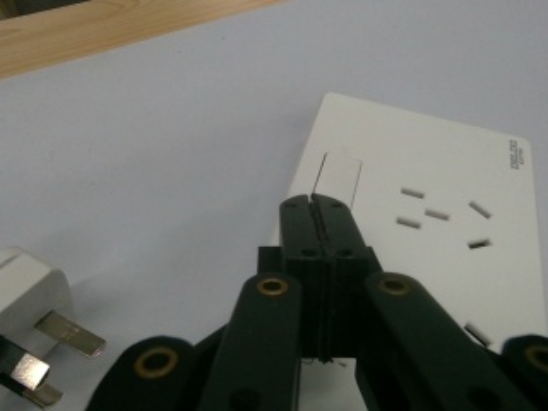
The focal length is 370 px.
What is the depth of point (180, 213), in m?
0.15
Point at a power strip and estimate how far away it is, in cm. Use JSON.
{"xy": [430, 175], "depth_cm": 13.4}
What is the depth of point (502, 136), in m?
0.15
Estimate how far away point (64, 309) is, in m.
0.12
